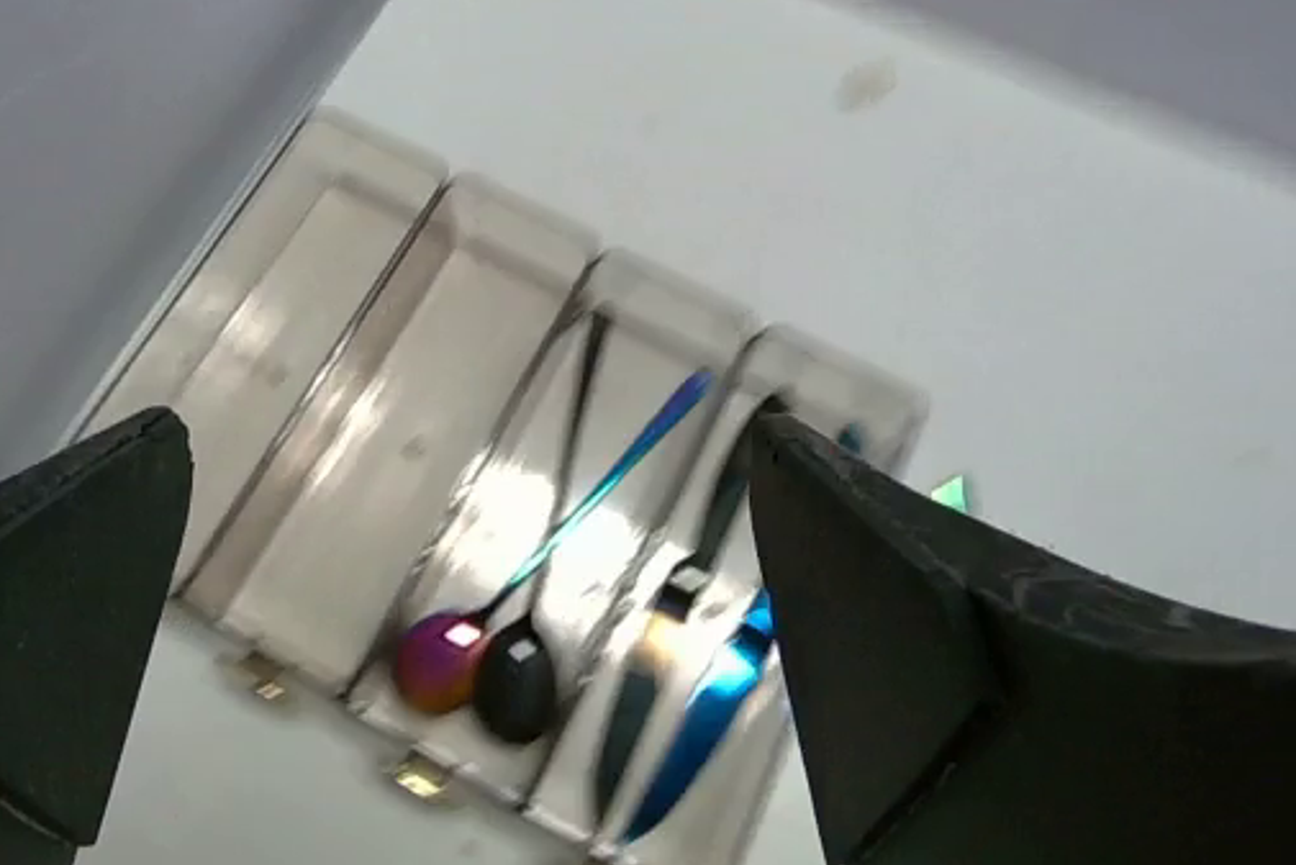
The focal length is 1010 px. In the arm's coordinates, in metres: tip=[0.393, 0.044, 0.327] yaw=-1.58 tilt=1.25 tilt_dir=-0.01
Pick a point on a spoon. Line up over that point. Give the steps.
Spoon: pixel (437, 655)
Spot straight below the gripper: (504, 617)
Offset right in the picture ≈ -0.028 m
Offset up in the picture ≈ -0.017 m
Picture right, in the arm's axes = (cos(yaw), sin(yaw)) = (cos(-1.58), sin(-1.58)) = (-0.009, -1.000)
Picture up, in the arm's axes = (-sin(yaw), cos(yaw)) = (1.000, -0.009)
Move = offset right × picture right + offset up × picture up = -0.028 × (-0.009, -1.000) + (-0.017) × (1.000, -0.009) = (-0.017, 0.028) m
New position = tip + move = (0.393, 0.044) + (-0.017, 0.028) = (0.376, 0.072) m
Length of the move = √((-0.017)² + 0.028²) = 0.033 m
Lined up before the move (within 0.02 m)? 0.033 ≥ 0.02, so no
